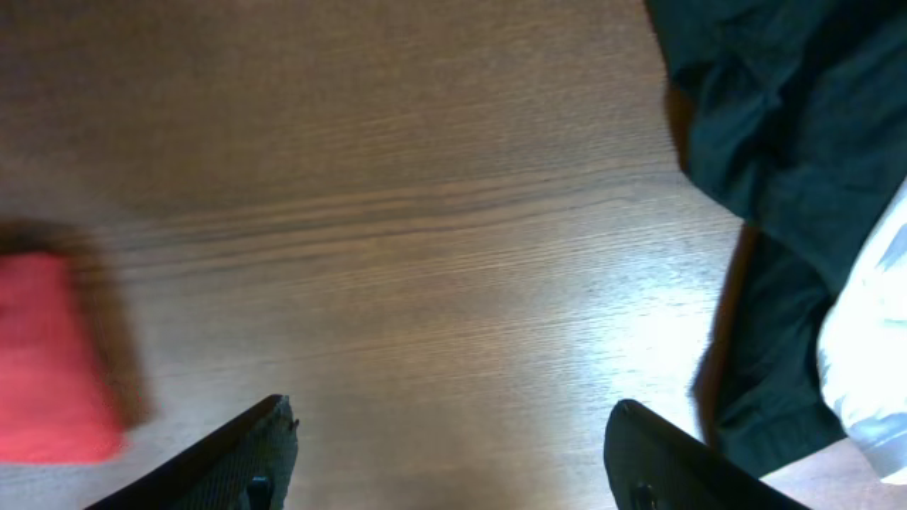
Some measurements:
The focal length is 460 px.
Prompt: In this image, is the black garment at (788,68) less than 35 cm from the tips of the fingers? Return a boolean.
Response: true

Prompt: In this image, is the red cloth at (61,427) less than 20 cm from the tips of the fingers? Return a boolean.
Response: false

